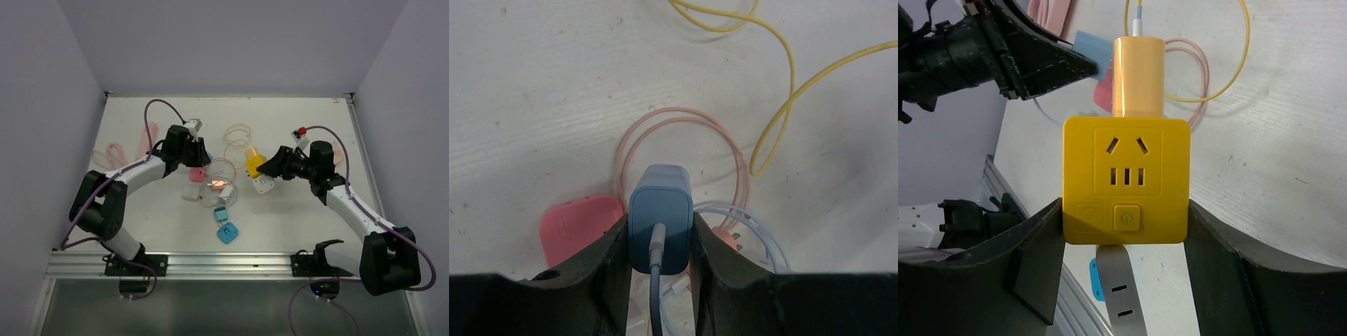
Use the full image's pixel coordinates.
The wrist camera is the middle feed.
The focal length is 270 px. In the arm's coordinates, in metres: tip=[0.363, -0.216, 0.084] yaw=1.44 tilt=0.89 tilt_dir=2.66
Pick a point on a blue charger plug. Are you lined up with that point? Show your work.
Blue charger plug: at (661, 213)
Going straight down, the gripper lands at: (662, 215)
Gap right in the image: about -0.012 m
Gap up in the image: about 0.006 m
Image right, in the arm's axes = (cos(yaw), sin(yaw)) = (cos(1.44), sin(1.44)) = (0.130, 0.991)
Image up, in the arm's axes = (-sin(yaw), cos(yaw)) = (-0.991, 0.130)
Move = gap right * image right + gap up * image up = -0.012 * (0.130, 0.991) + 0.006 * (-0.991, 0.130) = (-0.008, -0.011) m
New position = tip + move = (0.363, -0.216) + (-0.008, -0.011) = (0.355, -0.227) m
Length of the move = sqrt((-0.008)^2 + (-0.011)^2) = 0.014 m
Lined up (within 0.02 m)? 0.014 < 0.02, so yes
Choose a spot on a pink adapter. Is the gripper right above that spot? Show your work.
Pink adapter: at (579, 227)
Going straight down, the gripper lands at: (662, 215)
Gap right in the image: about -0.039 m
Gap up in the image: about -0.015 m
Image right, in the arm's axes = (cos(yaw), sin(yaw)) = (cos(1.44), sin(1.44)) = (0.130, 0.991)
Image up, in the arm's axes = (-sin(yaw), cos(yaw)) = (-0.991, 0.130)
Move = gap right * image right + gap up * image up = -0.039 * (0.130, 0.991) + (-0.015) * (-0.991, 0.130) = (0.010, -0.041) m
New position = tip + move = (0.363, -0.216) + (0.010, -0.041) = (0.373, -0.257) m
Length of the move = sqrt(0.010^2 + (-0.041)^2) = 0.042 m
Lined up (within 0.02 m)? 0.042 >= 0.02, so no
